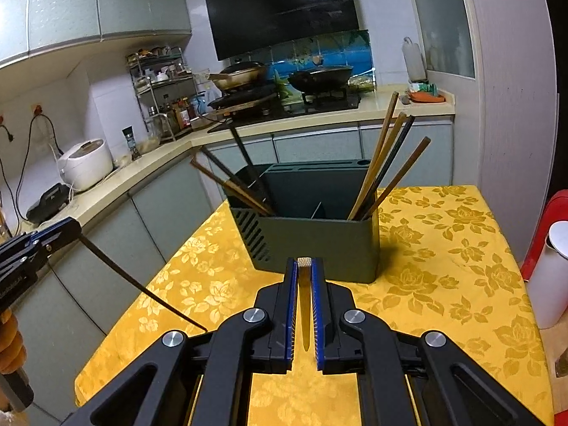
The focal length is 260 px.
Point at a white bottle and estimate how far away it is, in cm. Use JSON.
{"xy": [410, 49], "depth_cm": 110.6}
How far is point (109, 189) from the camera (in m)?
0.76
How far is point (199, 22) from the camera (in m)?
1.33
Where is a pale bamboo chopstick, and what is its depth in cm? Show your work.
Position in the image: (244, 197)
Endpoints: (191, 159), (269, 214)
Apparent span = √((269 - 191)² + (214 - 159)²) = 95 px
Real span ≈ 13.0 cm
Distance from the camera = focal length · real span / apparent span = 260 · 13.0 / 95 = 35.6 cm
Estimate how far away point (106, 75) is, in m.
0.96
